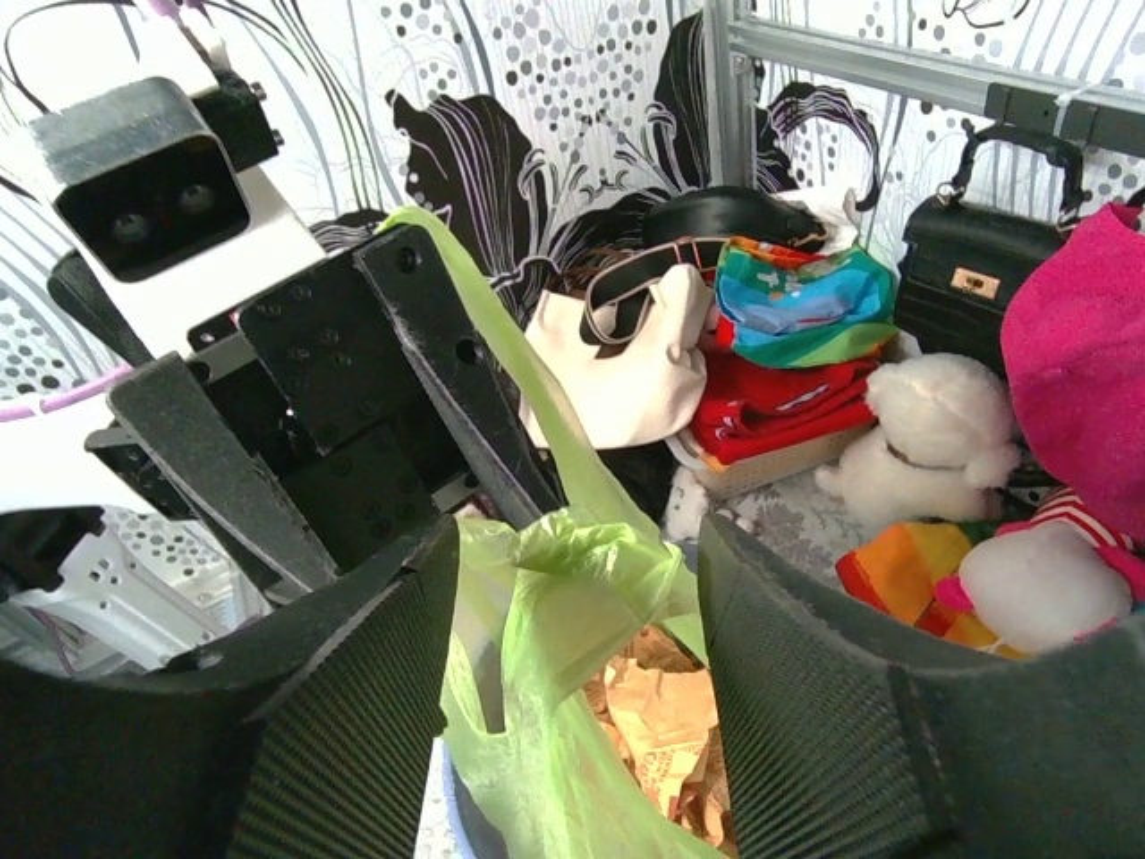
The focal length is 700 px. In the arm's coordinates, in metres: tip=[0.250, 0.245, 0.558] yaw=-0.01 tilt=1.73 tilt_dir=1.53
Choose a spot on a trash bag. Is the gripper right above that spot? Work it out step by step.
Trash bag: at (555, 595)
Spot straight below the gripper: (583, 553)
Gap right in the image ≈ -0.008 m
Gap up in the image ≈ -0.004 m
Image right, in the arm's axes = (cos(yaw), sin(yaw)) = (cos(-0.01), sin(-0.01)) = (1.000, -0.010)
Image up, in the arm's axes = (-sin(yaw), cos(yaw)) = (0.010, 1.000)
Move = gap right × image right + gap up × image up = -0.008 × (1.000, -0.010) + (-0.004) × (0.010, 1.000) = (-0.008, -0.004) m
Target = tip + move = (0.250, 0.245) + (-0.008, -0.004) = (0.242, 0.241) m
Length of the move = √((-0.008)² + (-0.004)²) = 0.009 m
Lined up (within 0.02 m)? 0.009 < 0.02, so yes
